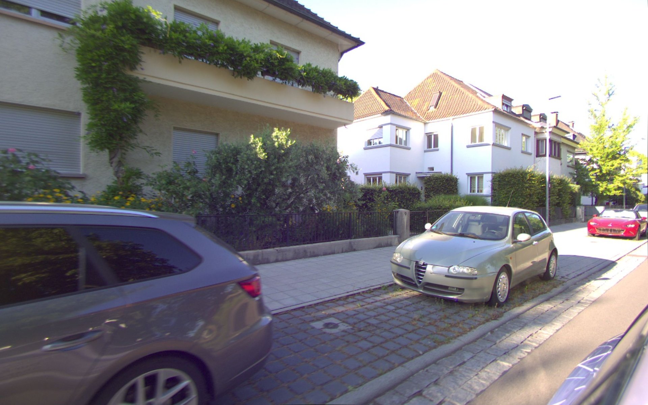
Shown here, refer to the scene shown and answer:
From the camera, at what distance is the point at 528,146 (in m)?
25.6

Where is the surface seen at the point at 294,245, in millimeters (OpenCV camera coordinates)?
(-581, 1049, 7760)

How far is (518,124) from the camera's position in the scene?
77.1 ft

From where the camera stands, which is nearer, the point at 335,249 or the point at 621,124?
the point at 335,249

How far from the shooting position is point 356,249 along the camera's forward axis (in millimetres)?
9087

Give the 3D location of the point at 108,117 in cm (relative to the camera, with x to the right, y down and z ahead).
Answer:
(-434, -161, 691)

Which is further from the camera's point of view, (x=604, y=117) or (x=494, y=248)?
(x=604, y=117)

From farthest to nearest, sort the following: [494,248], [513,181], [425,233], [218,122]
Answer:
[513,181] → [218,122] → [425,233] → [494,248]

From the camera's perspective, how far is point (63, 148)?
737 centimetres

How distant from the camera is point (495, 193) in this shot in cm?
2009

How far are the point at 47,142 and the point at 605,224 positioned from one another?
19.2 metres

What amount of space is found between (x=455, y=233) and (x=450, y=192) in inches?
668

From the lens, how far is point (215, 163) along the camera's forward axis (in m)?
7.42

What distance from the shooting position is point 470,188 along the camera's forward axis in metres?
22.2

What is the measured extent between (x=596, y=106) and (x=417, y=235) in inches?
1435

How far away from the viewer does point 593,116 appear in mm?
31614

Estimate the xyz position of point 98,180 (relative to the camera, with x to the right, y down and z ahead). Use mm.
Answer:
(-5059, -393, 7651)

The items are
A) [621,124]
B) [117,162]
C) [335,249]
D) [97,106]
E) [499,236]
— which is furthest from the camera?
[621,124]

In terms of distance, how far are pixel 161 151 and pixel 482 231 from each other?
7745 millimetres

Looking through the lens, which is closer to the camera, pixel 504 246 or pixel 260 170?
pixel 504 246

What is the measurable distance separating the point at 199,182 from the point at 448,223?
5.00 meters

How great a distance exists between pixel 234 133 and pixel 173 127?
66.9 inches

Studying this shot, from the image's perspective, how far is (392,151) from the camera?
72.2 ft
